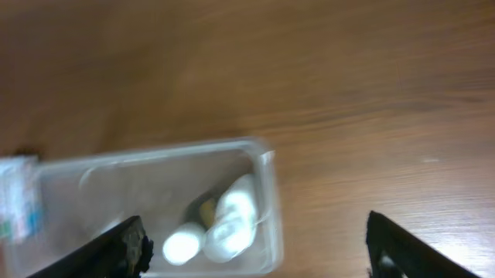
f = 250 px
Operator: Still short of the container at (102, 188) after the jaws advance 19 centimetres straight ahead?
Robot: yes
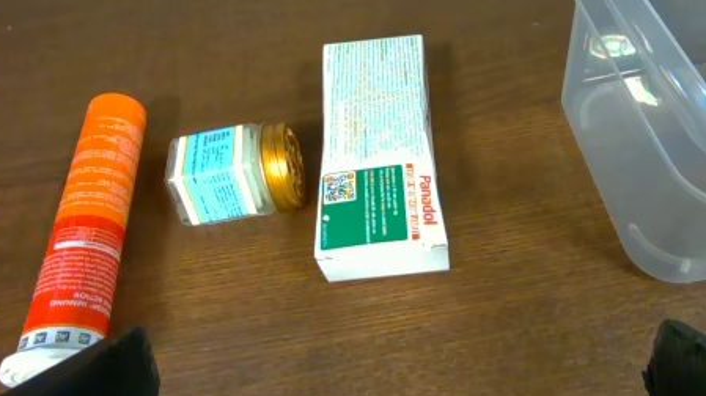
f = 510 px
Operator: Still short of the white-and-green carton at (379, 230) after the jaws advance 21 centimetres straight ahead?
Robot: no
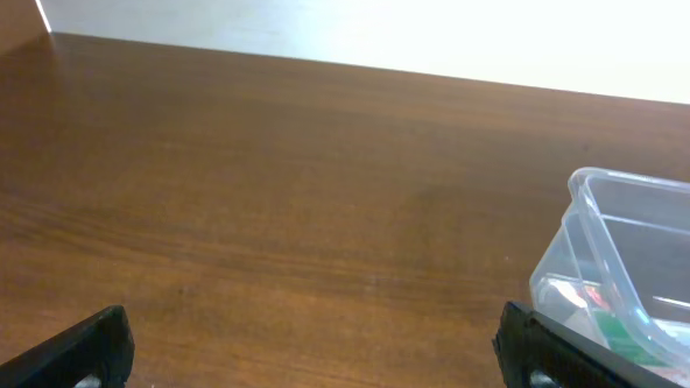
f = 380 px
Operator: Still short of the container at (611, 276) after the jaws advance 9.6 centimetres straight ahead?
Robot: no
